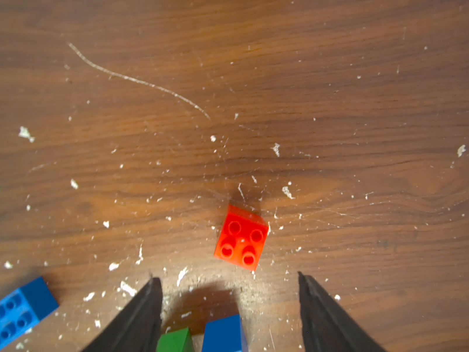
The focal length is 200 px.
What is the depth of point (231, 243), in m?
0.139
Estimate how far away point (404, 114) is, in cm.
17.5
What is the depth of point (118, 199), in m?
0.179
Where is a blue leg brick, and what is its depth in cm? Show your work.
Location: (224, 338)
Edges: (204, 333), (244, 333)
Size in pixels = 244 - 204 = 40 px
Real size ≈ 3.4 cm
Depth = focal length · real size / size in pixels = 200 · 3.4 / 40 = 17.0 cm
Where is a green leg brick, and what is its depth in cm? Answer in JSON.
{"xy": [178, 340], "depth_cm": 16.6}
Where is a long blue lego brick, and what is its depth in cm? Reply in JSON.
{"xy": [30, 303], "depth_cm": 16.2}
